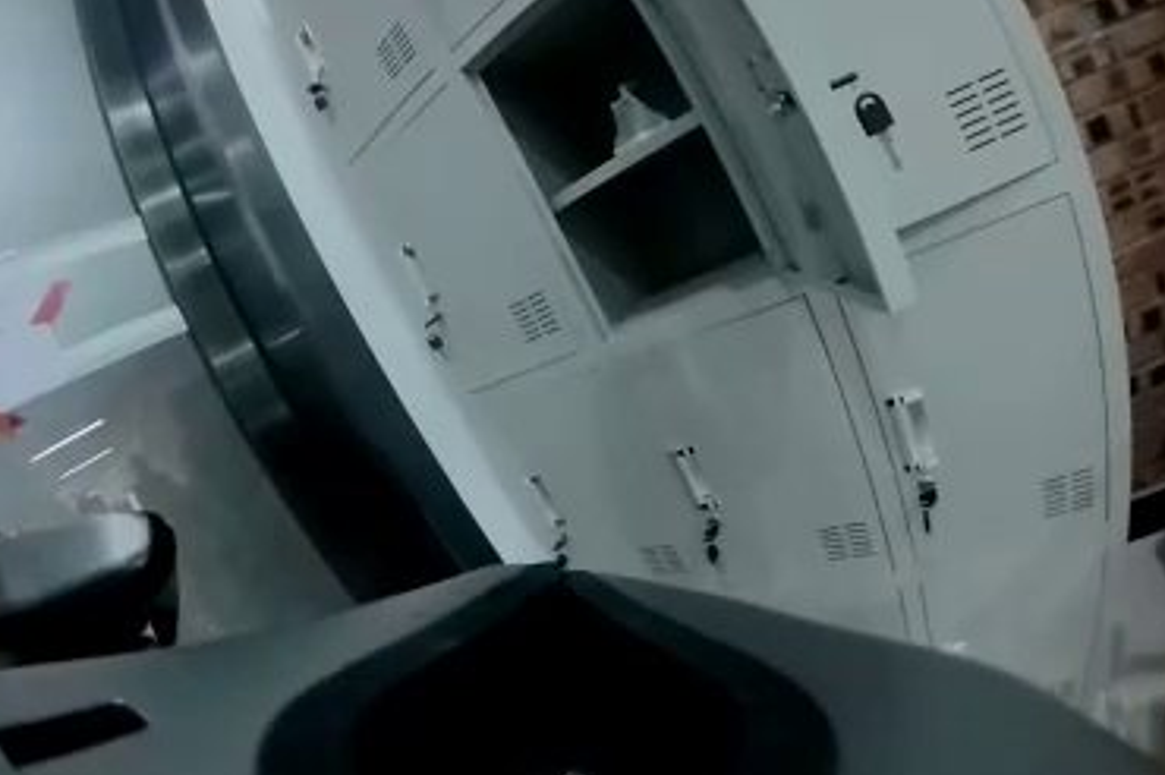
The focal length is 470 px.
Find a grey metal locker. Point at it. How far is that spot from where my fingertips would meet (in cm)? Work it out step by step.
Where the fingertips would meet: at (542, 561), depth ≈ 10.7 cm
Grey metal locker: at (483, 272), depth ≈ 71.0 cm
Forward = object depth - fingertip depth = 71.0 - 10.7 = 60.3 cm
Right of the fingertips ≈ -12.8 cm
Down from the fingertips ≈ -15.4 cm
Distance = √(forward² + right² + down²) = √(60.3² + (-12.8)² + (-15.4)²) = 63.5 cm
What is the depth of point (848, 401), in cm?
51.7
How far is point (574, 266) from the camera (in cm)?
65.1
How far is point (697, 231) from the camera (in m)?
0.929
